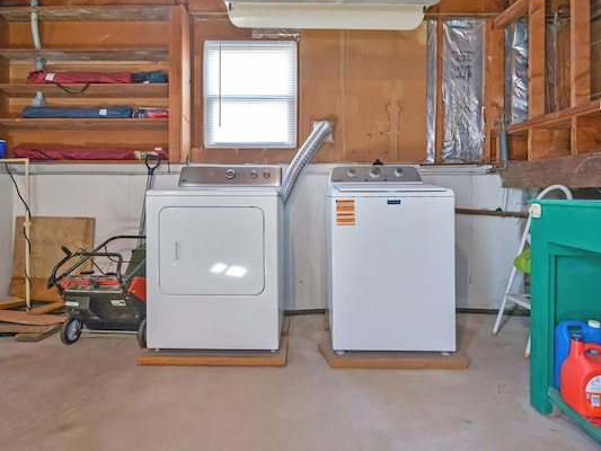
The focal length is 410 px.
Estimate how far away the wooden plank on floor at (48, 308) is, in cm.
300.0
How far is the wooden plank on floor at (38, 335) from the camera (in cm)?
260.0
